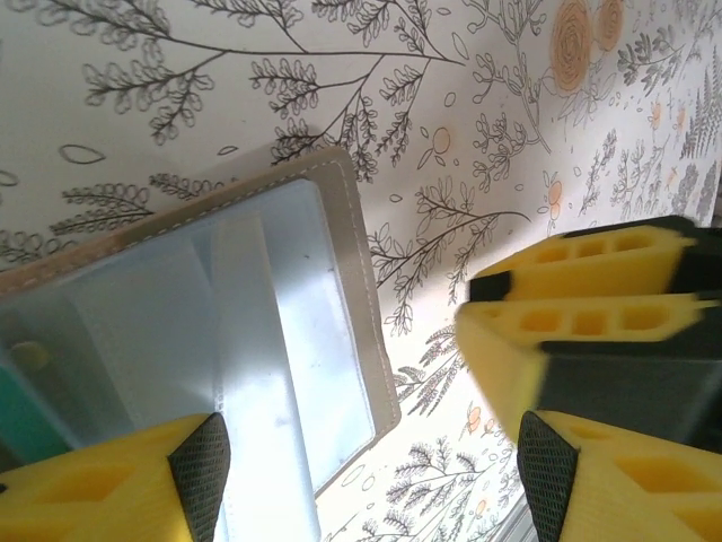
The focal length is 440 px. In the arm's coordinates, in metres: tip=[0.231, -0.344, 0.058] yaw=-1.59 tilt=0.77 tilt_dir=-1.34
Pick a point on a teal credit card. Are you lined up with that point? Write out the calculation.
Teal credit card: pixel (25, 420)
Where the gripper would land if lowered straight down: (285, 376)
Error right in the image ≈ -0.055 m
Error up in the image ≈ 0.012 m (as if seen from straight overhead; perspective puts the point's pixel below the landing spot)
Image right, in the arm's axes = (cos(yaw), sin(yaw)) = (cos(-1.59), sin(-1.59)) = (-0.019, -1.000)
Image up, in the arm's axes = (-sin(yaw), cos(yaw)) = (1.000, -0.019)
Move = error right × image right + error up × image up = -0.055 × (-0.019, -1.000) + 0.012 × (1.000, -0.019) = (0.013, 0.055) m
New position = tip + move = (0.231, -0.344) + (0.013, 0.055) = (0.244, -0.289) m
Distance to move = √(0.013² + 0.055²) = 0.057 m
Lined up (within 0.02 m)? 0.057 ≥ 0.02, so no
